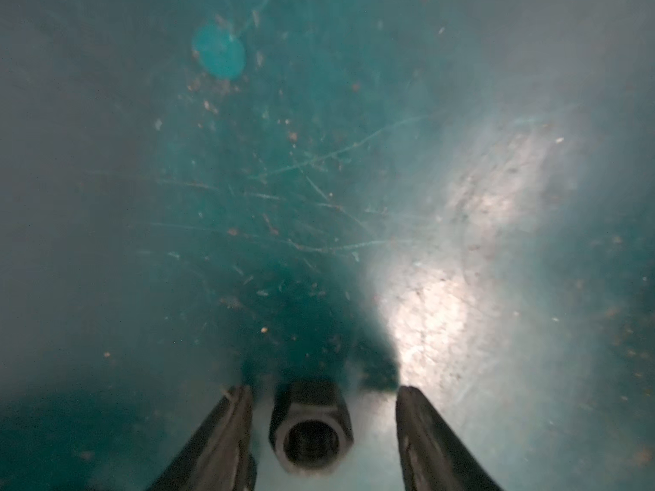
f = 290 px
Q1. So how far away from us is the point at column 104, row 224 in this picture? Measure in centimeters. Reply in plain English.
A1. From where the picture was taken, the point at column 104, row 224 is about 8.2 centimeters away.

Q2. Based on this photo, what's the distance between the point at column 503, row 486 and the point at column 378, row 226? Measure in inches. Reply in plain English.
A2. The estimated distance from the point at column 378, row 226 to the point at column 503, row 486 is 4.2 inches.

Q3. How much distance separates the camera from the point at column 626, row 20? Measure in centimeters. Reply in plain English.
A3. Looking through the camera, the point at column 626, row 20 is about 8.1 centimeters away.

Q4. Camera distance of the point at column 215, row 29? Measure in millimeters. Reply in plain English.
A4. The point at column 215, row 29 appears at a camera distance of 74 millimeters.

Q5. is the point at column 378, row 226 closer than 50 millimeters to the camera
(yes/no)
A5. No

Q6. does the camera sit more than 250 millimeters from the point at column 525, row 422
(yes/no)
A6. No

